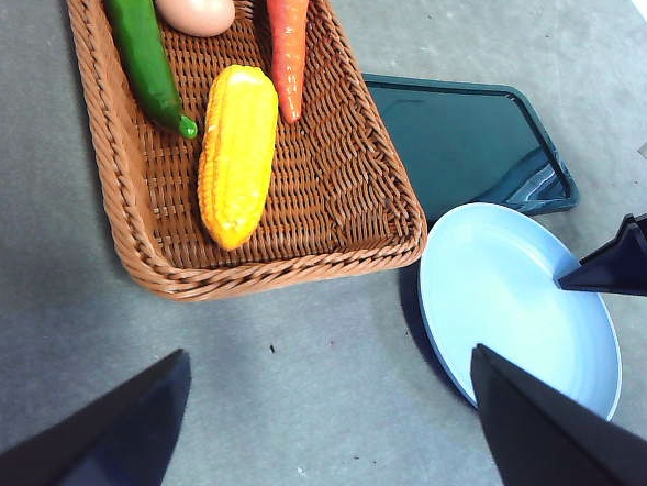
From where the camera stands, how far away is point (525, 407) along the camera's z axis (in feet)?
0.302

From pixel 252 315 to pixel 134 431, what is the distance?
22.7 cm

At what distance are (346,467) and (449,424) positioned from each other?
8.7cm

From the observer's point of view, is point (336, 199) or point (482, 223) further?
point (482, 223)

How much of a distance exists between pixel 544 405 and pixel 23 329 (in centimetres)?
26.2

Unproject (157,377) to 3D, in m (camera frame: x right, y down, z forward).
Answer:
(-0.034, 0.028, 0.105)

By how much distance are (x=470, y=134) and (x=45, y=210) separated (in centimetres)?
39.3

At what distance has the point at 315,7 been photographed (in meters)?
0.405

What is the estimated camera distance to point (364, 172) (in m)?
0.363

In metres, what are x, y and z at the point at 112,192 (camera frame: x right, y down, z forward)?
(-0.105, -0.025, 0.252)

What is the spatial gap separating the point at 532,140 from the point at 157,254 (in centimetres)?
46.1

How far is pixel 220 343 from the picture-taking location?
30.5 cm

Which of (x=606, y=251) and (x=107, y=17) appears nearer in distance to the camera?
(x=107, y=17)

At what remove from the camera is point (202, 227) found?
325 mm

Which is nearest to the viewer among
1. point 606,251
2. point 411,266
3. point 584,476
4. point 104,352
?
point 584,476

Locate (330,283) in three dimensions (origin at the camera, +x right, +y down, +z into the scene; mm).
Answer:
(5, 29, 359)

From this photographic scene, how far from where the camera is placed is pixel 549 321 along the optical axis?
0.439 metres

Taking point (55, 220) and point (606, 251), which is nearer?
point (55, 220)

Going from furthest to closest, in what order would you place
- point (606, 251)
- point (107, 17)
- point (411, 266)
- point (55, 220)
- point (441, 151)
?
point (441, 151), point (606, 251), point (411, 266), point (107, 17), point (55, 220)

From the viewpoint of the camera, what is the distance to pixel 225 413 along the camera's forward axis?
288 millimetres

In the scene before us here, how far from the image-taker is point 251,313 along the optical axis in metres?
0.322

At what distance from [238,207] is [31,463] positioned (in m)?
0.226

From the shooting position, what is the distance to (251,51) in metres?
0.418
